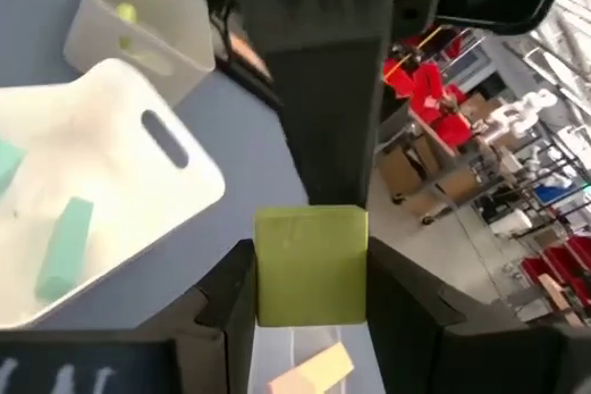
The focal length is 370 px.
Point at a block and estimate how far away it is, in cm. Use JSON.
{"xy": [309, 236], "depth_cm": 9.3}
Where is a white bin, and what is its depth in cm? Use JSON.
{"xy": [168, 49], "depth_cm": 34.7}
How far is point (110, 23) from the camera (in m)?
0.320
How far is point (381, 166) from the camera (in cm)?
376.5
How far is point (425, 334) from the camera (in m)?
0.064
